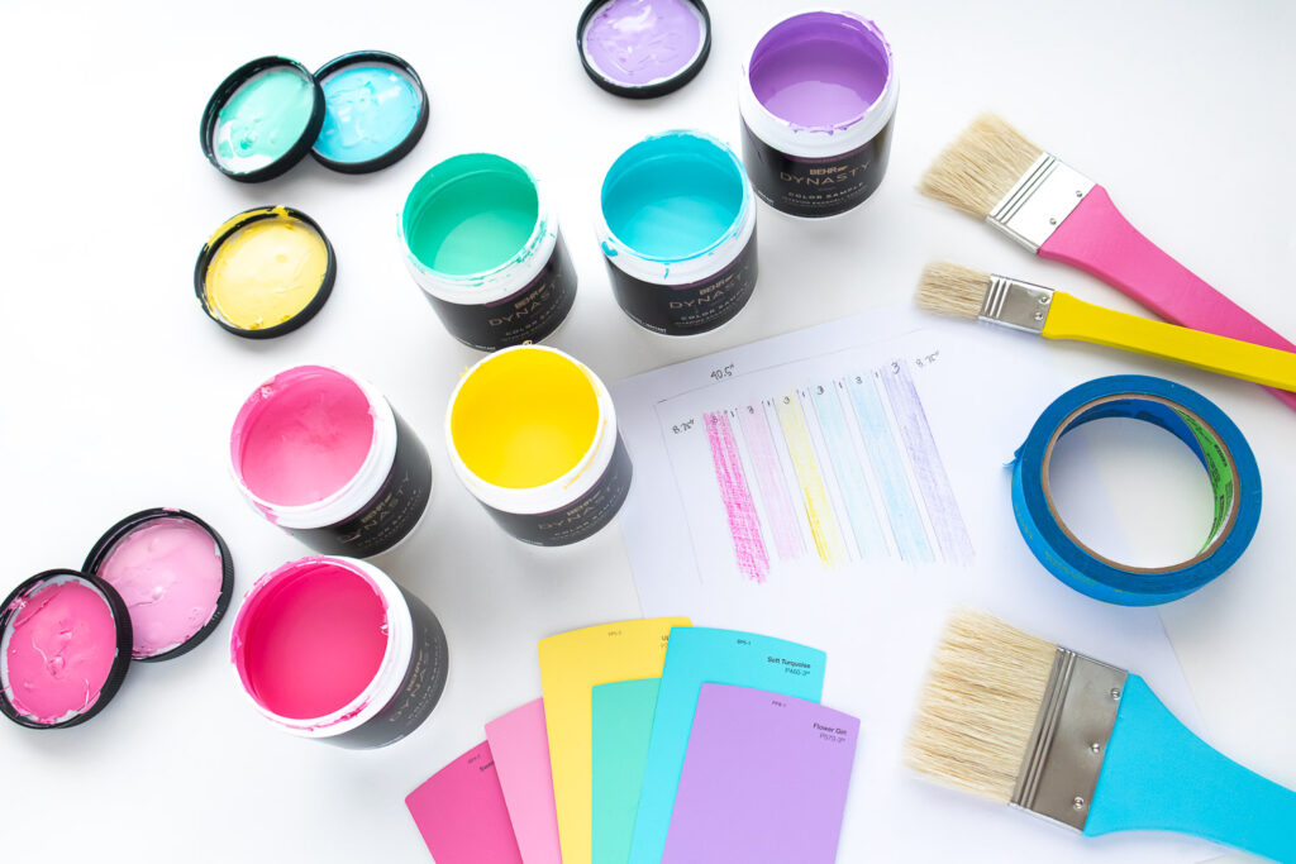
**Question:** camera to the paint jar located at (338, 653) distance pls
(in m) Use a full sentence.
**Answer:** The distance from the camera to the paint jar located at (338, 653) is 0.600 m.

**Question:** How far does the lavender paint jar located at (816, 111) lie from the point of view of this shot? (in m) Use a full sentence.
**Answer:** The distance between the camera and the lavender paint jar located at (816, 111) comes out to 0.647 m.

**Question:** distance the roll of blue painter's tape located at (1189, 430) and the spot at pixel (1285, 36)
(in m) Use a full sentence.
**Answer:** Going straight from the roll of blue painter's tape located at (1189, 430) to the spot at pixel (1285, 36) covers 0.206 m.

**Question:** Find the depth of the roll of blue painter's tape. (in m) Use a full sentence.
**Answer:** Along the camera's viewing axis, the roll of blue painter's tape is 0.614 m out.

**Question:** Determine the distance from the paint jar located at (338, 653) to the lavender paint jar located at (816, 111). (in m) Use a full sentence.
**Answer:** distance from the paint jar located at (338, 653) to the lavender paint jar located at (816, 111) is roughly 0.312 m

